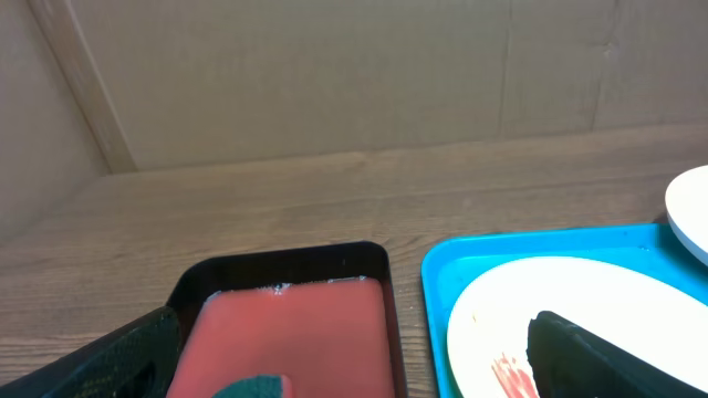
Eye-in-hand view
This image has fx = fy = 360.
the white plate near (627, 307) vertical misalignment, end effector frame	down by 12.4cm
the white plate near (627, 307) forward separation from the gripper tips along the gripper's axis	14.1cm
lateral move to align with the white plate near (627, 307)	right by 21.1cm
